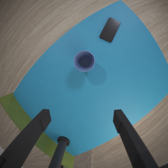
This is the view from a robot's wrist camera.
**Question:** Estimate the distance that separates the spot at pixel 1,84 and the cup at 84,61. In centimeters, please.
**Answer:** Roughly 188.2 centimeters.

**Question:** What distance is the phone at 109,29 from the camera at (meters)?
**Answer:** Its depth is about 0.390 meters.

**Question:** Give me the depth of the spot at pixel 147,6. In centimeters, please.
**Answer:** Roughly 82.1 centimeters.

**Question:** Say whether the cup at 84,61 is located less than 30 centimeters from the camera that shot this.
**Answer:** no

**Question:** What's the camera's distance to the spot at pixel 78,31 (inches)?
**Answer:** Maybe 16.3 inches.

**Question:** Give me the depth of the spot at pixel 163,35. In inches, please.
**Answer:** It's roughly 35.0 inches from the lens.

